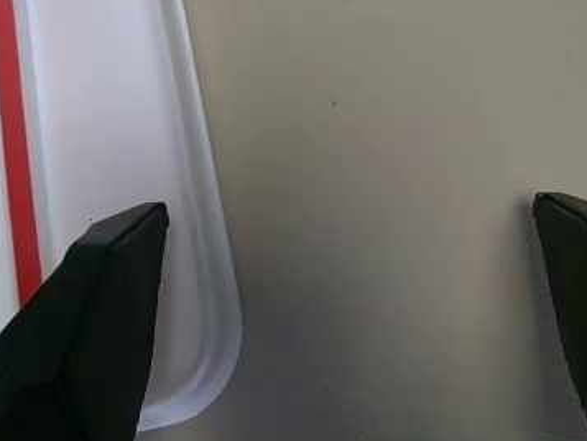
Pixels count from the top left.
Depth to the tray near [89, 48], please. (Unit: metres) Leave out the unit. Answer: 0.15
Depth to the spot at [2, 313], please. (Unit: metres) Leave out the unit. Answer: 0.13
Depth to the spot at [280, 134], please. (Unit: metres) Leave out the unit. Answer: 0.13
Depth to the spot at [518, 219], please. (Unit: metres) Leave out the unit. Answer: 0.12
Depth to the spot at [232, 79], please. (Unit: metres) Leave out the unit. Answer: 0.14
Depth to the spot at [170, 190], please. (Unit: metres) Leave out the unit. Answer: 0.14
